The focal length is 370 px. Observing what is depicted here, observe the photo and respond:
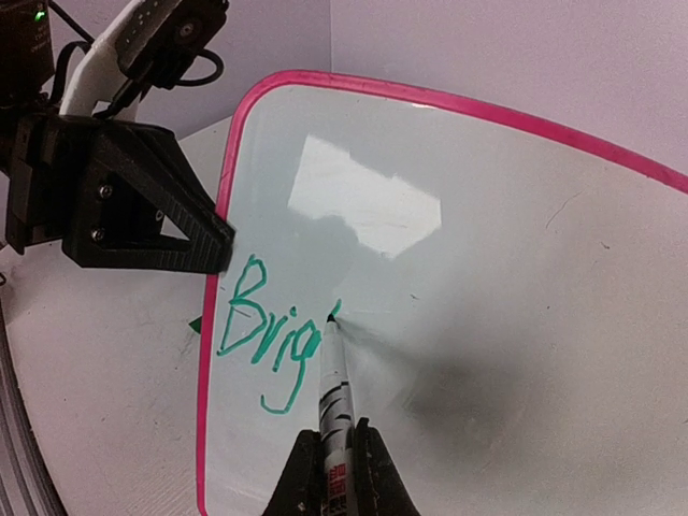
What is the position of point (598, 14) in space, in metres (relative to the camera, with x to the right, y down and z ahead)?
(0.351, -0.327, 0.332)

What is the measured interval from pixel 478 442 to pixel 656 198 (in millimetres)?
110

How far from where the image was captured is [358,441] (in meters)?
0.083

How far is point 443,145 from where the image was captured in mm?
112

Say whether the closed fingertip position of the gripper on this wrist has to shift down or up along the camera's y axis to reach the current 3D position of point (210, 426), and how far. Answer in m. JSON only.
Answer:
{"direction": "down", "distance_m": 0.037}

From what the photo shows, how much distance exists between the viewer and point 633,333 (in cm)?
9.8

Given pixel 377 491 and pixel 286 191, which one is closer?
pixel 377 491

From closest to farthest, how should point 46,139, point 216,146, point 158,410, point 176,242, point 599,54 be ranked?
point 46,139, point 176,242, point 158,410, point 599,54, point 216,146

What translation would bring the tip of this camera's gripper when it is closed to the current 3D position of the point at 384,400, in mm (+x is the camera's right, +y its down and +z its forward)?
(17, 4, 43)

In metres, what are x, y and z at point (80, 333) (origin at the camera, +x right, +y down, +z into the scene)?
(-0.279, 0.081, 0.334)

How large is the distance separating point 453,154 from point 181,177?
0.113m

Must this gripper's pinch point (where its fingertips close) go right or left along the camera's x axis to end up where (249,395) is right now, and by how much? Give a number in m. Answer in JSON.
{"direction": "left", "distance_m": 0.042}

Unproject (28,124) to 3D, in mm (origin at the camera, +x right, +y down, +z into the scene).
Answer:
(-128, -56, 111)

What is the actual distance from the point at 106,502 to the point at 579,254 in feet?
1.189

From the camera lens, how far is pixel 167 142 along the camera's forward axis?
16.5cm

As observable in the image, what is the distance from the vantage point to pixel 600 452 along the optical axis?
10.7 centimetres

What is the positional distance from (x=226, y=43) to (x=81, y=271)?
0.466 metres

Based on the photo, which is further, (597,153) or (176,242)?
(176,242)

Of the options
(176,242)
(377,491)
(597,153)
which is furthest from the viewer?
(176,242)

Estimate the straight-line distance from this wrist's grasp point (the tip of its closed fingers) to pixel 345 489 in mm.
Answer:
23

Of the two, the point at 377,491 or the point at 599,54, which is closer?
the point at 377,491

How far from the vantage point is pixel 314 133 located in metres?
0.126

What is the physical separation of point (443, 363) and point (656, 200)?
9.4cm

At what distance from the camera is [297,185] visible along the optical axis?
13.2 cm

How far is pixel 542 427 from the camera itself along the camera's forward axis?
11.5cm

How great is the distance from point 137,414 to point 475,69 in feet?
2.191

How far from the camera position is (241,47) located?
0.606m
